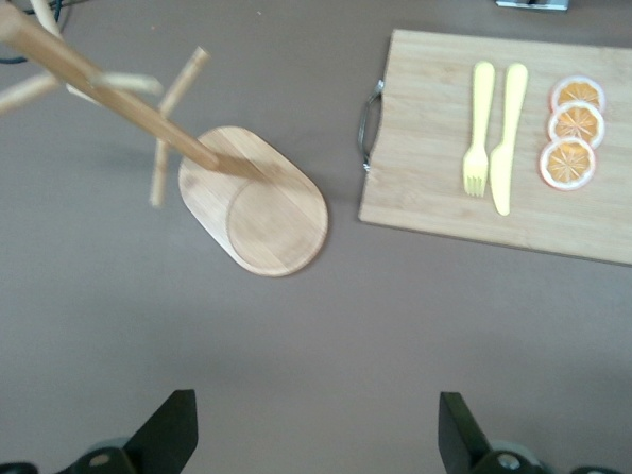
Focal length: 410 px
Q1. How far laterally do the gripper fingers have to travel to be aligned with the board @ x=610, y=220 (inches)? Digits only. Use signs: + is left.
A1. -11.9

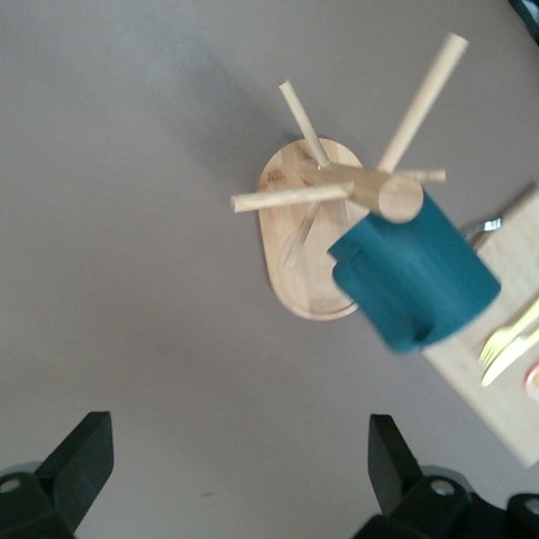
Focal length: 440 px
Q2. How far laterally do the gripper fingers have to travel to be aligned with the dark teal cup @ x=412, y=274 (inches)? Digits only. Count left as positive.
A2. -3.9

